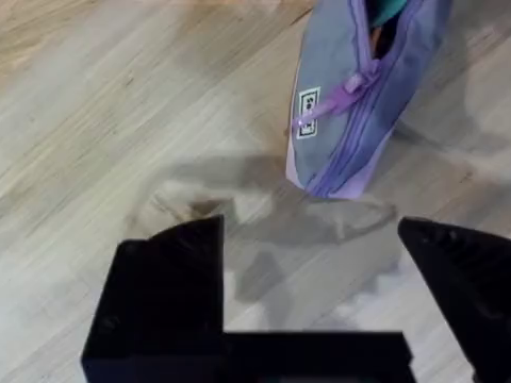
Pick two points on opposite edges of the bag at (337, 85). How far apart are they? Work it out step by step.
Real size: about 8.4 cm
Edge pixels: (297, 75), (406, 104)
Size in the image = sqrt((406 - 297)^2 + (104 - 75)^2) = 113 px
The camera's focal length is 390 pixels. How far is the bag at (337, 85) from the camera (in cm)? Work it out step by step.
Depth = focal length * real size / size in the image = 390 * 8.4 / 113 = 29.0 cm
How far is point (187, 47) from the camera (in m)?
0.370
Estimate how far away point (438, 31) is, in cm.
28.5
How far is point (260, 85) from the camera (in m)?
0.365
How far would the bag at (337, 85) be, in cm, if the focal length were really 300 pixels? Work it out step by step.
Depth = focal length * real size / size in the image = 300 * 8.4 / 113 = 22.3 cm
